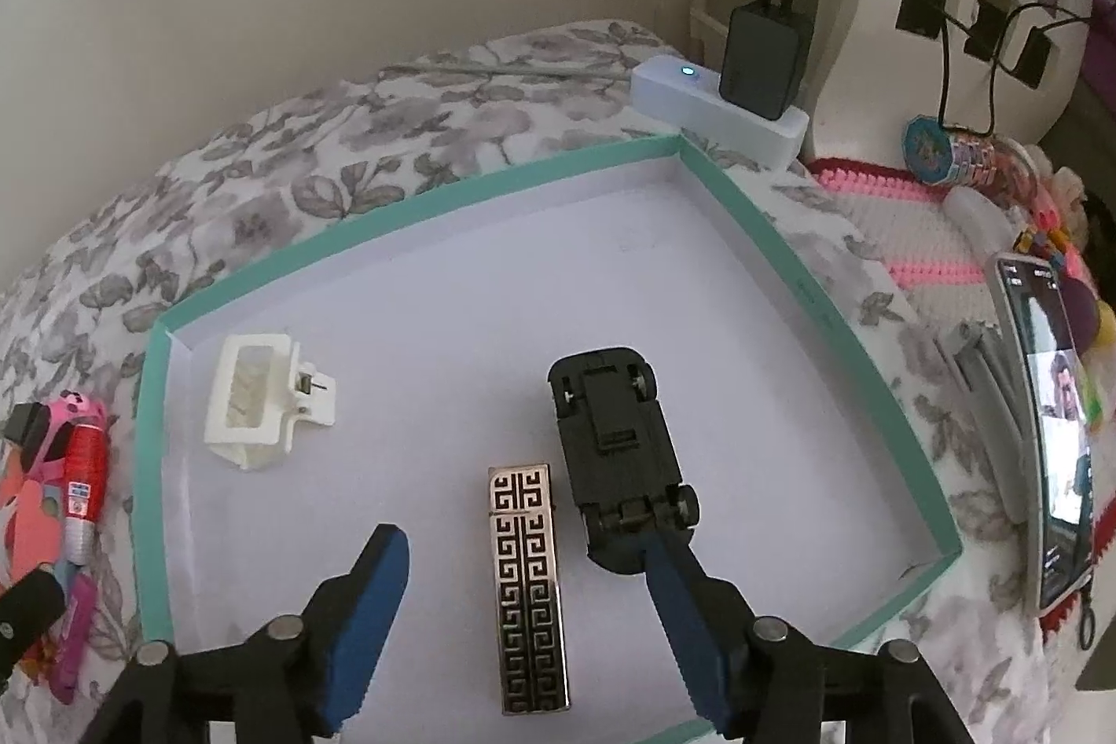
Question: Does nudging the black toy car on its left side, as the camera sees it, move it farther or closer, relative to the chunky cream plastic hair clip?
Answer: farther

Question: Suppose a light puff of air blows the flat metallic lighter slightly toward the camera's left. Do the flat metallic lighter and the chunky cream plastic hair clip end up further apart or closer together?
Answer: closer together

